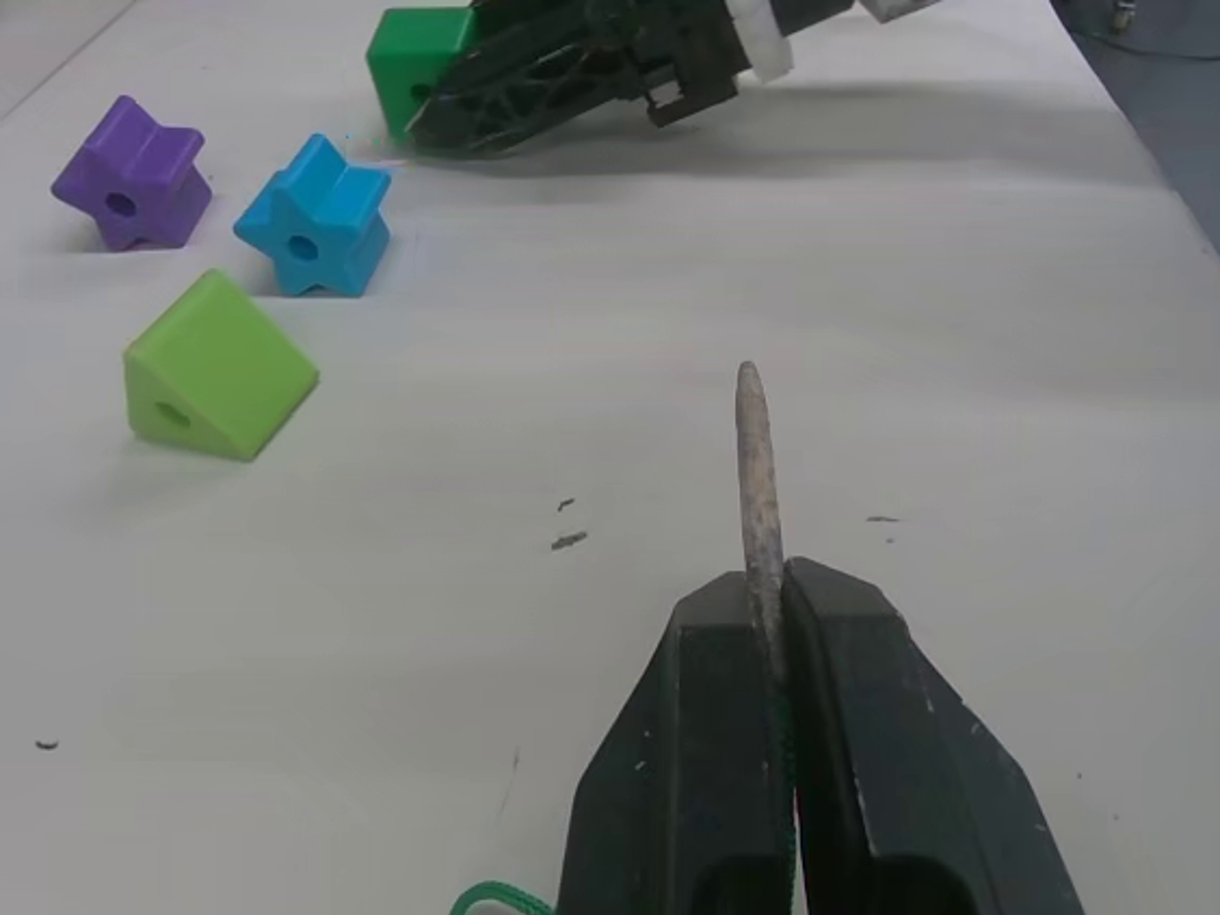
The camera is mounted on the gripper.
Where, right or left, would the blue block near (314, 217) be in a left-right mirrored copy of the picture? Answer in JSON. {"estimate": "right"}
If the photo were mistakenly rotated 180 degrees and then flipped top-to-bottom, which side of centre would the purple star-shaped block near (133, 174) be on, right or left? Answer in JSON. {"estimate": "right"}
